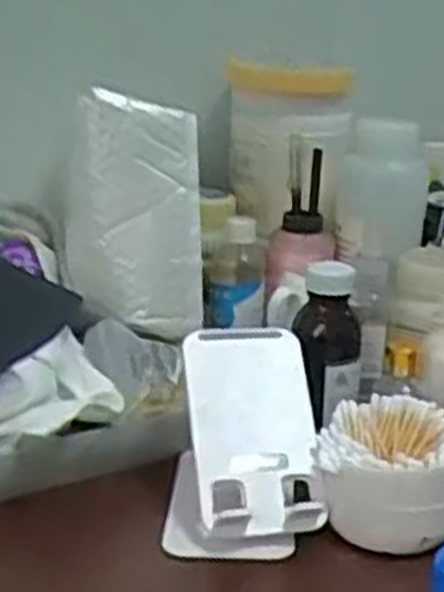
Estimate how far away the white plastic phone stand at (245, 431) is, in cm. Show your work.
Edge pixels: (245, 328), (245, 559)
Physical span ≈ 12.7 cm
Apparent span = 559 − 328 = 231 px
Focal length ≈ 1010 px
Distance = focal length × physical span ÷ apparent span = 1010 × 12.7 ÷ 231 = 55.5 cm
